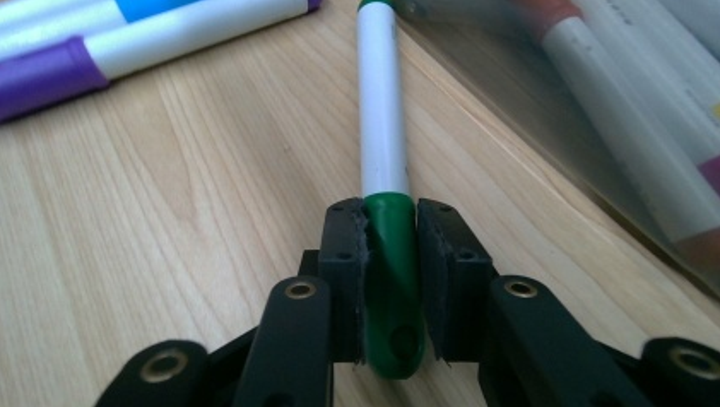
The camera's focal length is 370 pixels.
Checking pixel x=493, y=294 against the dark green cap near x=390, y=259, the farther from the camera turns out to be the dark green cap near x=390, y=259.
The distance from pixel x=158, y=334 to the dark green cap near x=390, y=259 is 69 mm.
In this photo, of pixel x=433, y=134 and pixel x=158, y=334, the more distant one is pixel x=433, y=134.
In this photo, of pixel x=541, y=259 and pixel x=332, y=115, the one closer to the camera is pixel x=541, y=259.
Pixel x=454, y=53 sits 149 mm from the camera.
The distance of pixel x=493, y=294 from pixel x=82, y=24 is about 160 mm.
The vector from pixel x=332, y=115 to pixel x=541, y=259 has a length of 85 mm.
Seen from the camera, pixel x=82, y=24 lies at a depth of 131 mm.
